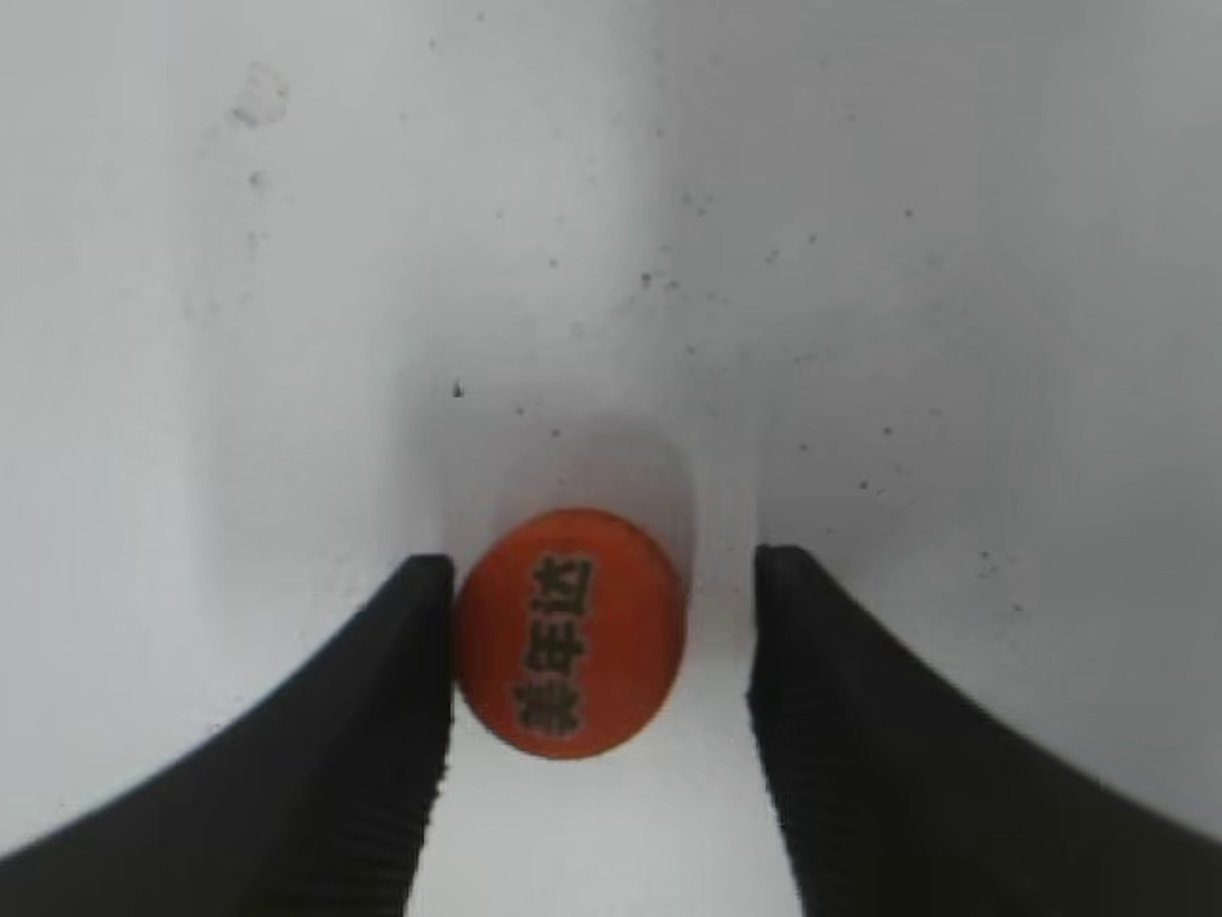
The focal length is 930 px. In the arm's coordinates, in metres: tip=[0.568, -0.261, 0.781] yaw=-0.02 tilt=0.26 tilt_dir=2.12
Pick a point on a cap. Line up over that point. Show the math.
Cap: at (569, 629)
Where the gripper would land: (606, 621)
Error right in the picture: about -0.003 m
Error up in the picture: about 0.004 m
Picture right, in the arm's axes = (cos(yaw), sin(yaw)) = (cos(-0.02), sin(-0.02)) = (1.000, -0.020)
Picture up, in the arm's axes = (-sin(yaw), cos(yaw)) = (0.020, 1.000)
Move = error right * picture right + error up * picture up = -0.003 * (1.000, -0.020) + 0.004 * (0.020, 1.000) = (-0.003, 0.004) m
New position = tip + move = (0.568, -0.261) + (-0.003, 0.004) = (0.565, -0.257) m
Length of the move = sqrt((-0.003)^2 + 0.004^2) = 0.005 m
Lined up before moving (within 0.02 m)? 0.005 < 0.02, so yes
